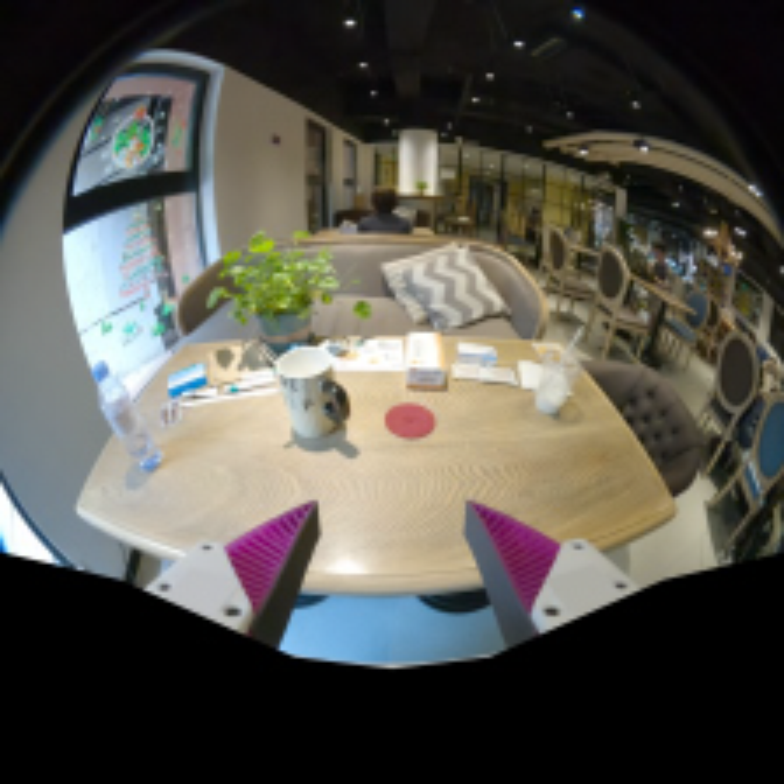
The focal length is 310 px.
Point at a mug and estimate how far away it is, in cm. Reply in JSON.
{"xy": [313, 393], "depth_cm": 44.2}
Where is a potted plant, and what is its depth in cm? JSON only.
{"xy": [278, 288], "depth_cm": 60.3}
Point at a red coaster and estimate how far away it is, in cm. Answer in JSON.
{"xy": [411, 421], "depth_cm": 54.1}
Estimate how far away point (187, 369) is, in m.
0.621
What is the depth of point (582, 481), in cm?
42.2
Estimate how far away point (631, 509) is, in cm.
36.0
